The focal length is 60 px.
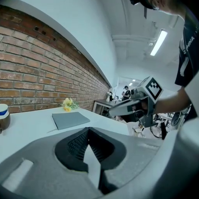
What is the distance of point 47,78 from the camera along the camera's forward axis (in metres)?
0.371

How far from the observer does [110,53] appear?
1470 millimetres

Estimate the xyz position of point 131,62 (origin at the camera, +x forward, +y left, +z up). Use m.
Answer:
(2.771, -1.797, 1.948)

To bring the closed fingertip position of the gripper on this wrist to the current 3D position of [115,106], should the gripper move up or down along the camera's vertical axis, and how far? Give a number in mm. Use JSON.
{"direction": "up", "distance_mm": 28}

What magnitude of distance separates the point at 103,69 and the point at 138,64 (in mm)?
2743

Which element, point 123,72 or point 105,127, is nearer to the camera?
point 105,127

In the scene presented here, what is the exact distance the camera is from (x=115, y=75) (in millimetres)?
3137

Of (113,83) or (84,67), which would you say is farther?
(113,83)

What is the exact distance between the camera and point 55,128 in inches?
8.46

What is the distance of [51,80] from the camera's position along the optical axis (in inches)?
16.28

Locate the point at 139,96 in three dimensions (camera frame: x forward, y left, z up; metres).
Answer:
(0.181, -0.131, 0.008)

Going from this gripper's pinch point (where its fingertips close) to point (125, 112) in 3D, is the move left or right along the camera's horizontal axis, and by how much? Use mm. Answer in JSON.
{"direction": "right", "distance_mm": 92}

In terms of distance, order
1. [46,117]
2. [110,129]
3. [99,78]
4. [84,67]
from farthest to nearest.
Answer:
[99,78] > [84,67] > [110,129] > [46,117]

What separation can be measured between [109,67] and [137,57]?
7.647 ft

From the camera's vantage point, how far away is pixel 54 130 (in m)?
0.199

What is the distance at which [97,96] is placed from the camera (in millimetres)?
1705

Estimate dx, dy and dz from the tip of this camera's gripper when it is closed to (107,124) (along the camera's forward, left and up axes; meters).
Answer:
(0.319, -0.075, -0.134)

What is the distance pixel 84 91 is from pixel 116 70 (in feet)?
9.152

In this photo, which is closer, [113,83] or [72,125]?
[72,125]

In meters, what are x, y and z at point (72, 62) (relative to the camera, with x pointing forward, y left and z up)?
(0.589, 0.306, 0.453)

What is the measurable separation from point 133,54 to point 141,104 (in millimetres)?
3637

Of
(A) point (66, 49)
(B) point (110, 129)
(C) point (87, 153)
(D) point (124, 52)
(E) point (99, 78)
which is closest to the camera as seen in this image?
(C) point (87, 153)

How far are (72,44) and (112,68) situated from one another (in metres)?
1.925

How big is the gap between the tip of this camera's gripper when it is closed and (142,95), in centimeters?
17.2

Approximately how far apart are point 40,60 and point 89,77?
0.816m

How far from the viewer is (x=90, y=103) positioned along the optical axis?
4.561ft

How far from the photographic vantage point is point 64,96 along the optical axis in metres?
0.616
